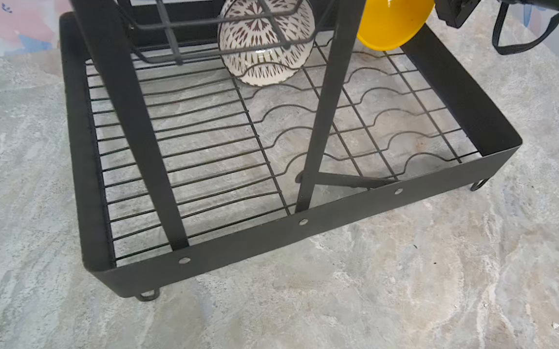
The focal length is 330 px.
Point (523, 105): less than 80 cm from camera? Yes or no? yes
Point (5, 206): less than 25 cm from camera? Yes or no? no
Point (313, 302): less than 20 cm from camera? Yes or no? no
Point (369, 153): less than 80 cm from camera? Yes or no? yes
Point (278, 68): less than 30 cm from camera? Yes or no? no
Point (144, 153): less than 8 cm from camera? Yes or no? no
